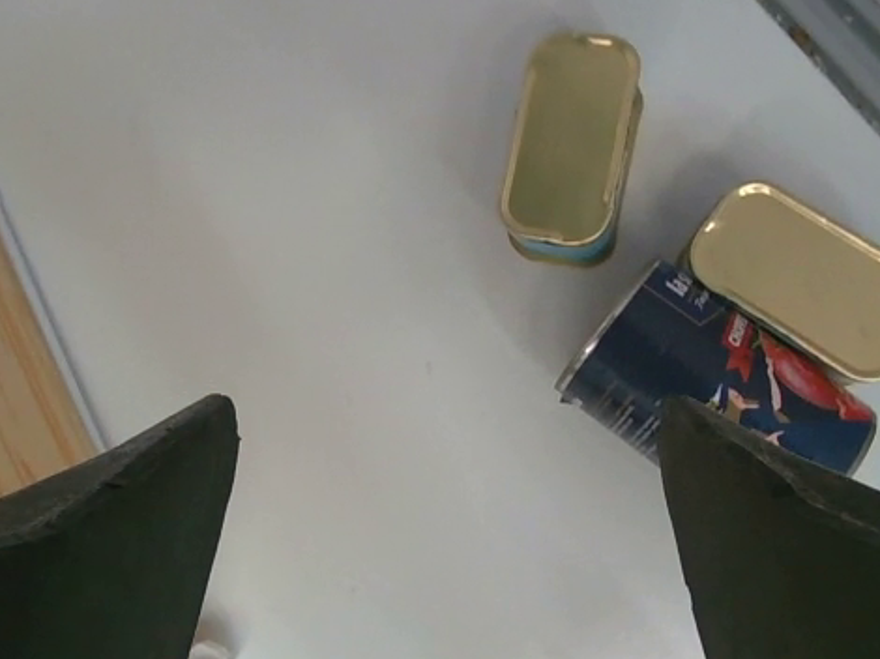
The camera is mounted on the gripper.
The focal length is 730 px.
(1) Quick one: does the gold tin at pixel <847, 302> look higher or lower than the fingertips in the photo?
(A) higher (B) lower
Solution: A
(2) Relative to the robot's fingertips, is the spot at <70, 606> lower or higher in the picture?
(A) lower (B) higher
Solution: A
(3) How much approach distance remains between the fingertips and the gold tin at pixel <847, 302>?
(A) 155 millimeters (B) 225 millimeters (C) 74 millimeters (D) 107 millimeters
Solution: D
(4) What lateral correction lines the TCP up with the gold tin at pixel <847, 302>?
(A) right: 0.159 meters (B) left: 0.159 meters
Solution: A
